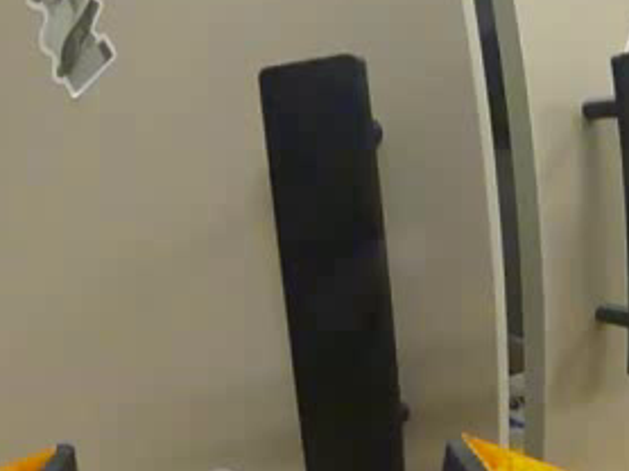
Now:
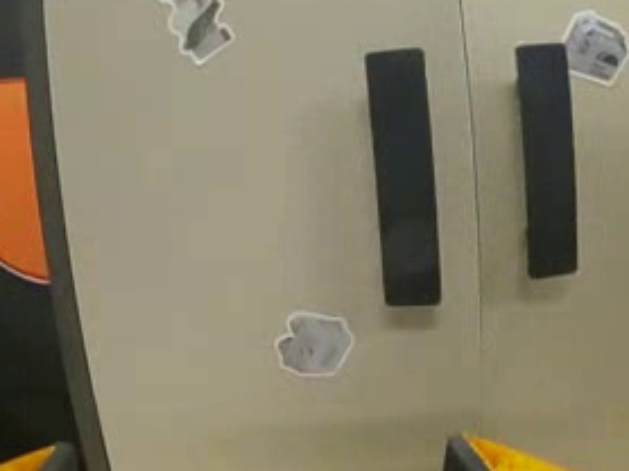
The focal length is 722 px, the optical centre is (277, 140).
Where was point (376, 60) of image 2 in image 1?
moved
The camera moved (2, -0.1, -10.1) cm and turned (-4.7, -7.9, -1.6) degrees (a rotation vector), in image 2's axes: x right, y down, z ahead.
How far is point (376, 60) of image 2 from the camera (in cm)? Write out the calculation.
Match in image 1: it moved, so can't triangulate
Estimated depth ≈ 34.9 cm
